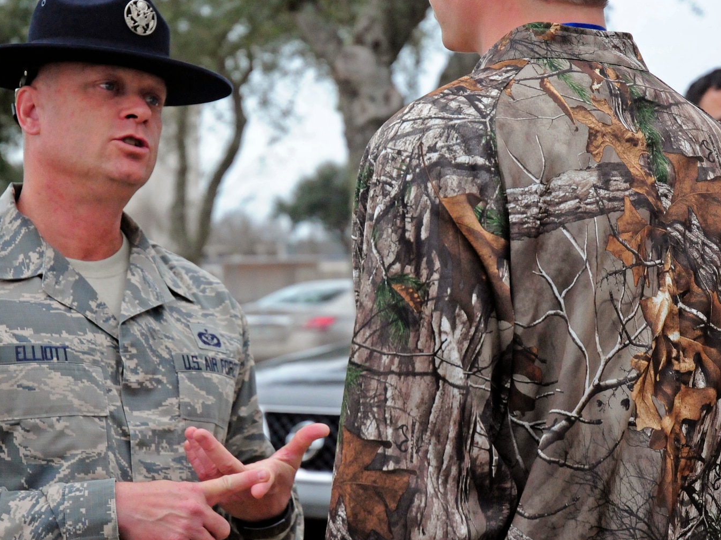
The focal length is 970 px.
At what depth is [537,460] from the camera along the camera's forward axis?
1294mm

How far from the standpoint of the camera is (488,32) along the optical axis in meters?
1.51

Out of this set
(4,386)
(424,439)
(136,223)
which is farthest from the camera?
(136,223)

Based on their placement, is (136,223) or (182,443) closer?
(182,443)

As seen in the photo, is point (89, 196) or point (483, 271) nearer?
point (483, 271)

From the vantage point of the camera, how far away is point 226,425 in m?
2.49

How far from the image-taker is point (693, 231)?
1419mm

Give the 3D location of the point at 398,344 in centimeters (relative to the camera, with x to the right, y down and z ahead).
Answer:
(5, 10, 130)

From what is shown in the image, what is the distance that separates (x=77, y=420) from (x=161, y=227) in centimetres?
3823

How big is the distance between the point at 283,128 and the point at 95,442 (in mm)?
19527

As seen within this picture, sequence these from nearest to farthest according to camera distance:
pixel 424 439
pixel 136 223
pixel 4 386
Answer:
pixel 424 439 < pixel 4 386 < pixel 136 223

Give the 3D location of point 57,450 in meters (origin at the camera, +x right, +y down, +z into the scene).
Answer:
(-0.66, 0.40, 2.12)

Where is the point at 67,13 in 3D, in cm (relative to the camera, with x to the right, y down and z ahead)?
(-73, -64, 238)

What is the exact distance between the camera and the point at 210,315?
2.60 m

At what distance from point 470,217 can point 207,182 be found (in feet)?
71.5

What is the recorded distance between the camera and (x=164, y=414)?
7.55 ft

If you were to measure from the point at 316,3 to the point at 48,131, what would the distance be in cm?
629

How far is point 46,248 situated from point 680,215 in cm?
154

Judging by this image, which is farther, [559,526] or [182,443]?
[182,443]

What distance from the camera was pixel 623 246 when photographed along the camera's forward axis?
134 cm

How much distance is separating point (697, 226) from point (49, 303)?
4.84 feet

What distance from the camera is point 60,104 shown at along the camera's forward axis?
240cm

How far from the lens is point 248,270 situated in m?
41.2
